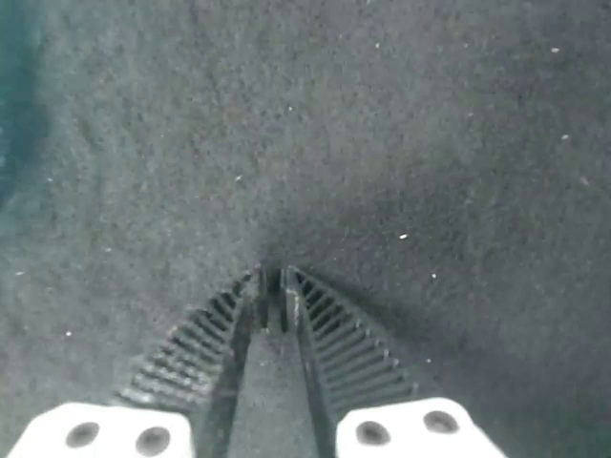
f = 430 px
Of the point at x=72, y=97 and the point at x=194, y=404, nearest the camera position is the point at x=194, y=404.
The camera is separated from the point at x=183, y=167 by 0.127 metres.
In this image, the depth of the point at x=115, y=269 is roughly 0.133 metres.
